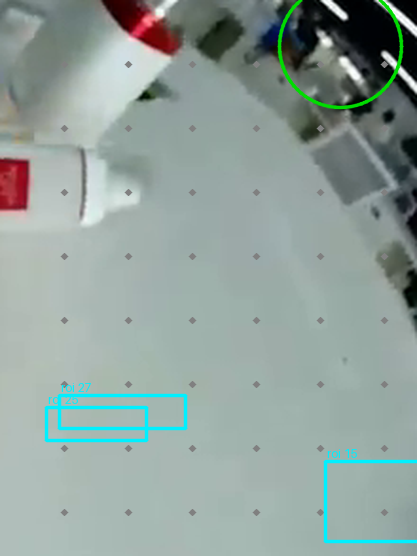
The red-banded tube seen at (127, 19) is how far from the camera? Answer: roughly 0.141 metres
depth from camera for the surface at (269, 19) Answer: roughly 2.704 metres
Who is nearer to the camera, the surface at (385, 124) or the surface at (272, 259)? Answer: the surface at (272, 259)
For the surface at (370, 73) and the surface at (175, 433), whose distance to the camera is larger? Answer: the surface at (370, 73)
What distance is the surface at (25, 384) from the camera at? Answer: roughly 0.164 metres
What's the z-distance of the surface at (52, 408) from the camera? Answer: roughly 0.168 metres
